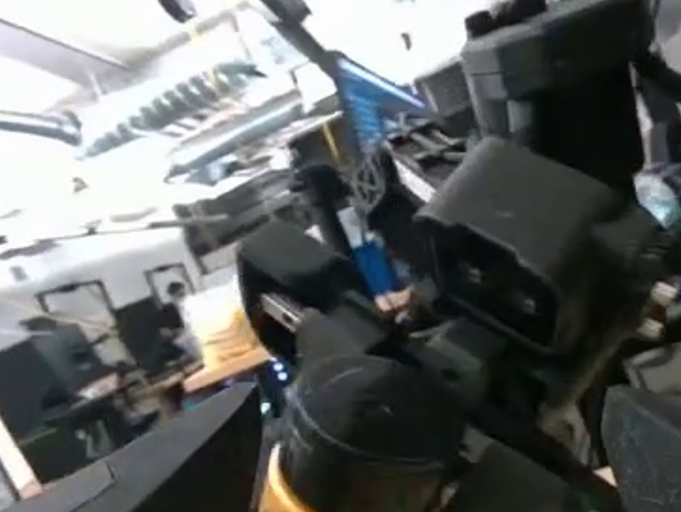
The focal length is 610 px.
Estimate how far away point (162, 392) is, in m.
4.12
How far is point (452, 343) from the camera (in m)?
0.19
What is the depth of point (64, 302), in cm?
443.0
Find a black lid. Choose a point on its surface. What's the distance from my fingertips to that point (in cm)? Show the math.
Where the fingertips would meet: pixel (441, 417), depth ≈ 11.0 cm
Black lid: pixel (369, 448), depth ≈ 13.4 cm
Ahead = object depth - fingertip depth = 13.4 - 11.0 = 2.4 cm
Right of the fingertips ≈ -1.3 cm
Down from the fingertips ≈ 1.1 cm
Straight-line distance = √(ahead² + right² + down²) = √(2.4² + (-1.3)² + 1.1²) = 2.9 cm
